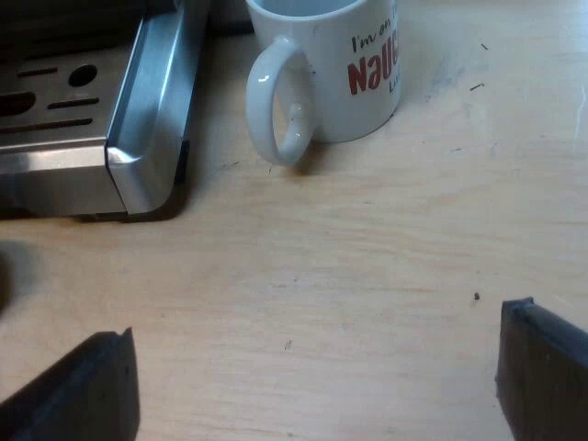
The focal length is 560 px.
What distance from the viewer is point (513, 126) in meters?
0.33

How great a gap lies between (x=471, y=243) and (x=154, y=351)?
0.18 m

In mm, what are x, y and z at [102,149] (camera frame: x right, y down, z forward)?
(-109, -44, 308)

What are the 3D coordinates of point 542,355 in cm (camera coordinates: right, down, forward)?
(3.9, 2.0, 9.3)

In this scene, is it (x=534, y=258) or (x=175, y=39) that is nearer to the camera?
(x=534, y=258)

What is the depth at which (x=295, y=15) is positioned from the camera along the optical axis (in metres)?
0.34

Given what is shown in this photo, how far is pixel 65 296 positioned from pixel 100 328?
0.03 metres

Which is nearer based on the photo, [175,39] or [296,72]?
[296,72]

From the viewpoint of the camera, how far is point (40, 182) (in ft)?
1.08

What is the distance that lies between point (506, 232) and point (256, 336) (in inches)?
5.61

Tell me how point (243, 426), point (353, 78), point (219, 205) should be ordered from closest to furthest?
point (243, 426)
point (353, 78)
point (219, 205)

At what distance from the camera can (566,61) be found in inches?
13.91

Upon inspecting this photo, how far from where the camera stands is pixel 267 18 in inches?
11.16

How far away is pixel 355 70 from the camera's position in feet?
0.99

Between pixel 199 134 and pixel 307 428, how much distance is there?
0.21 metres

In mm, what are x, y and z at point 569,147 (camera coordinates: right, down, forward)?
(151, -47, 320)

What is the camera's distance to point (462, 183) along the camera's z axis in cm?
32.0

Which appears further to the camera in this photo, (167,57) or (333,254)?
(167,57)

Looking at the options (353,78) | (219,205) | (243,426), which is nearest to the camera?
(243,426)

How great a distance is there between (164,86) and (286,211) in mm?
105

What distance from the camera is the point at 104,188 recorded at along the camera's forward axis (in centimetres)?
32.5

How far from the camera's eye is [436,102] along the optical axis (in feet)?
1.16

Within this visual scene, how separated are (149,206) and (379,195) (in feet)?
0.45
